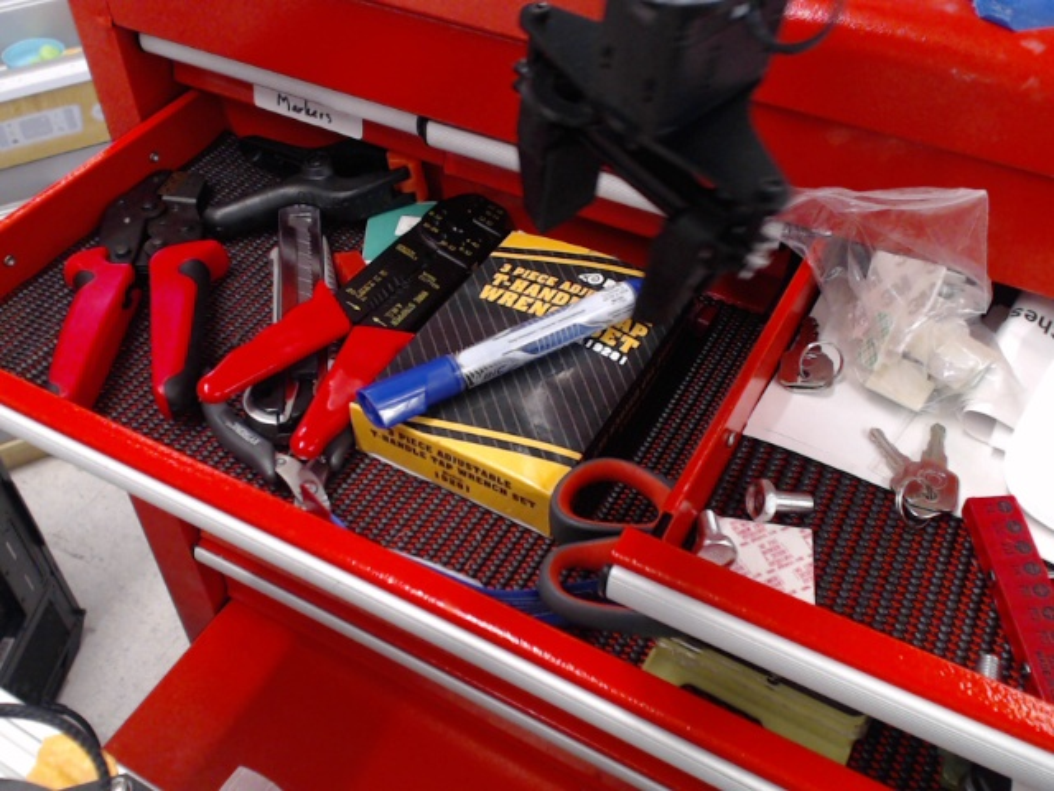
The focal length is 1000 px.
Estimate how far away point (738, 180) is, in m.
0.262
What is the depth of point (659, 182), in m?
0.285
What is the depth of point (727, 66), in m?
0.265
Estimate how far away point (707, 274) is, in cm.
31.4
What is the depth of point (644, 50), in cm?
25.1
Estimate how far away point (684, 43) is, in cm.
24.2
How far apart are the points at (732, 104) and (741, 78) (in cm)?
0.7
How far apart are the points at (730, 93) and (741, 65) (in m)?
0.009
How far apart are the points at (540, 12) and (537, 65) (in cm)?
1.7
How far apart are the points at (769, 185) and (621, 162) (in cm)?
4.9
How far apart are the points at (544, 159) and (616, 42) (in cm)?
5.8
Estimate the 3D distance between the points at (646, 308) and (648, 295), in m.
0.006
